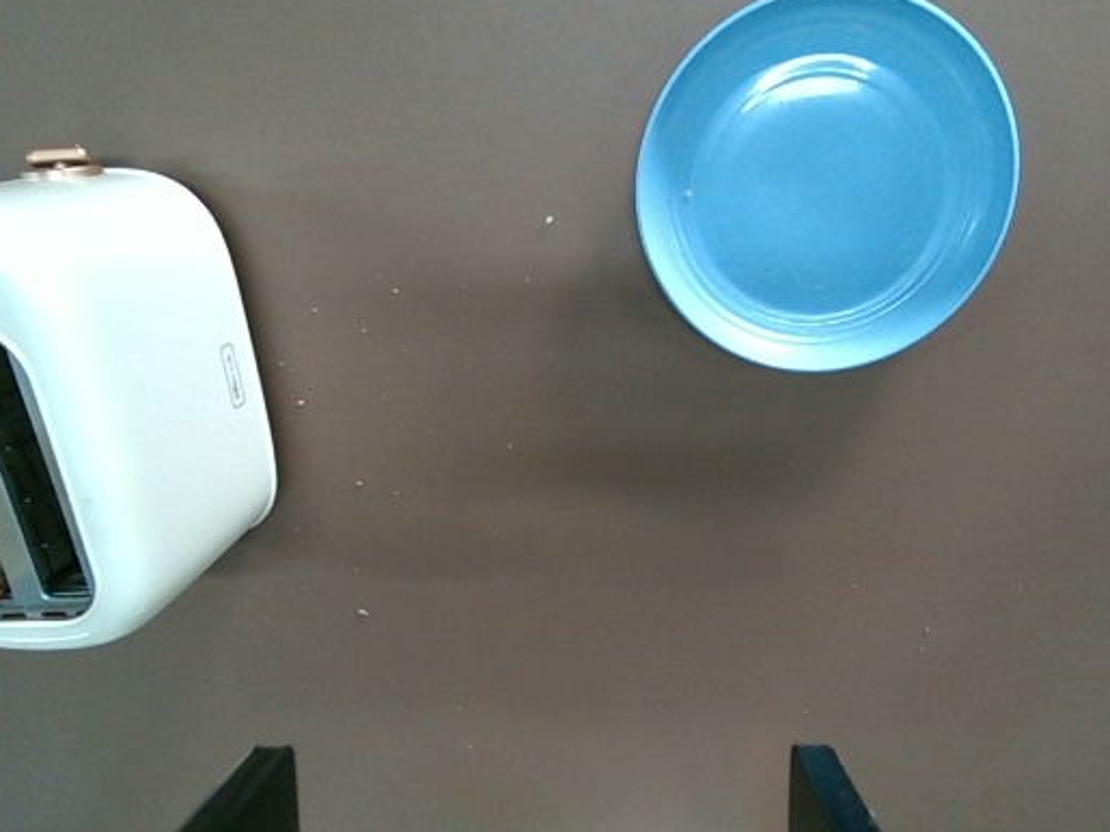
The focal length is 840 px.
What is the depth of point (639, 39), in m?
0.441
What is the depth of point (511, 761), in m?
0.636
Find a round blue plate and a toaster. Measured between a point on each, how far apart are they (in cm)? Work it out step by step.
Round blue plate: at (830, 167), depth ≈ 45.2 cm
Toaster: at (78, 324), depth ≈ 36.8 cm
Difference across the image ≈ 37.0 cm
Depth difference = 45.2 - 36.8 = 8.4 cm
Straight-line distance = √(difference across the image² + depth difference²) = √(37.0² + 8.4²) = 37.9 cm
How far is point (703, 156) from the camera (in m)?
0.454
